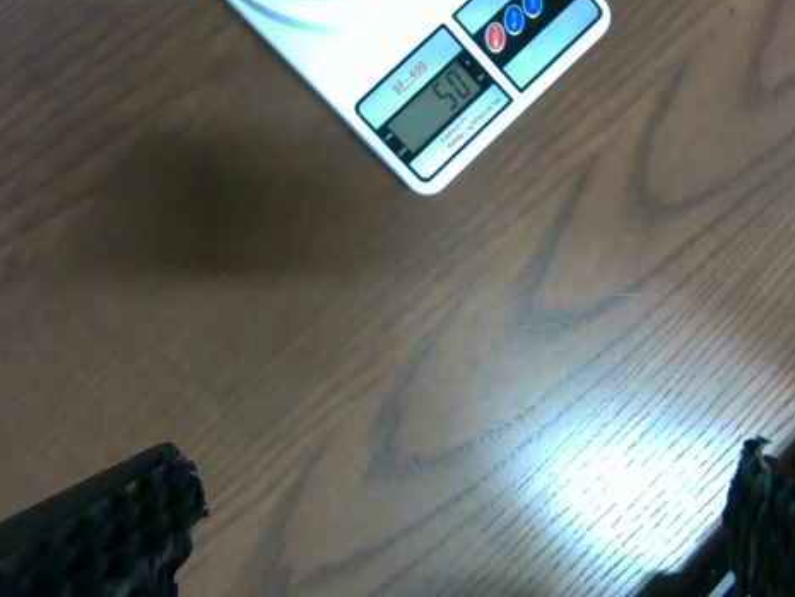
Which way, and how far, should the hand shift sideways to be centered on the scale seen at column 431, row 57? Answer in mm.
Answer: 19 mm to the left
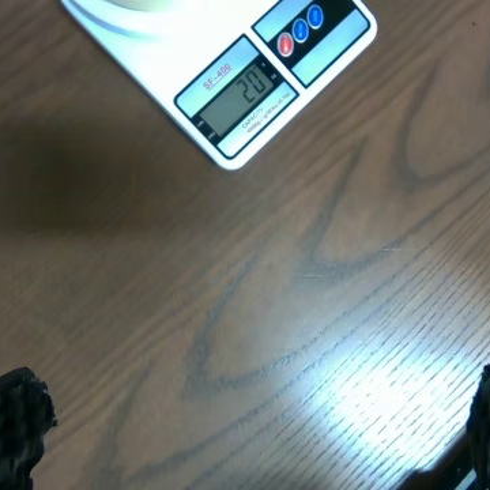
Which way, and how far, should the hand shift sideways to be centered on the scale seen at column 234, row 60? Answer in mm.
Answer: 19 mm to the left
